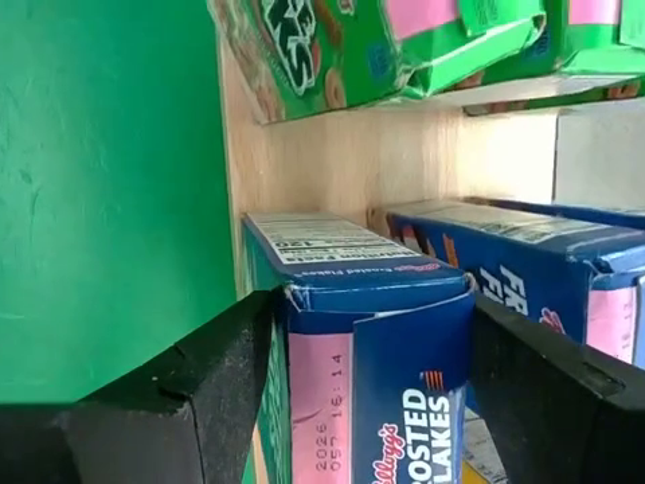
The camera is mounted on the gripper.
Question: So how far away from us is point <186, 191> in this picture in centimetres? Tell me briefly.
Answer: Estimated at 32.6 centimeters.

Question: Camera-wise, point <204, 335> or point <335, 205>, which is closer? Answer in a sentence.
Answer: Point <204, 335> is closest.

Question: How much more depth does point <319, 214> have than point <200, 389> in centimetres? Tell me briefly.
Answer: Roughly 13.5 centimeters farther from the camera.

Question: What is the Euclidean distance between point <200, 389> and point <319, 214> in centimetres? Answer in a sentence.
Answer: That's roughly 14.0 centimeters.

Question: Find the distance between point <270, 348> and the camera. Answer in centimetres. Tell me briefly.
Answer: Looks like 10.2 centimeters.

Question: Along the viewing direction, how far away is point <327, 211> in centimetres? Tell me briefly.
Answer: Roughly 21.3 centimeters.

